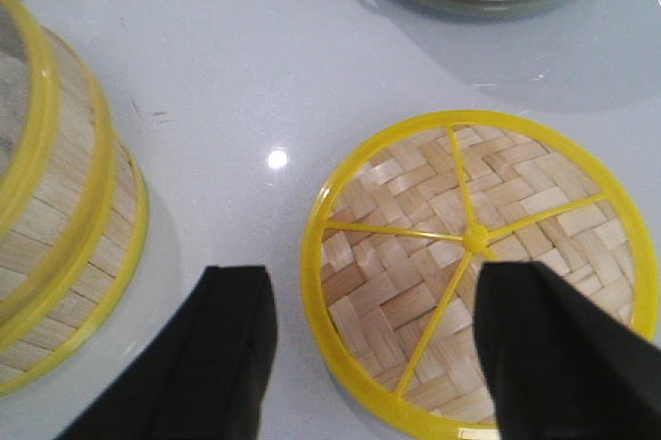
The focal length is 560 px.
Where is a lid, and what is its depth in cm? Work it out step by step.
Location: (446, 192)
Endpoints: (325, 360), (607, 172)
Size in the image = √((607 - 325)² + (360 - 172)²) = 339 px
Real size ≈ 22.1 cm
Depth = focal length · real size / size in the image = 560 · 22.1 / 339 = 36.5 cm
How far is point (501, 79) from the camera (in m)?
0.45
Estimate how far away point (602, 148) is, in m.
0.41
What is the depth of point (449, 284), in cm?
33.2
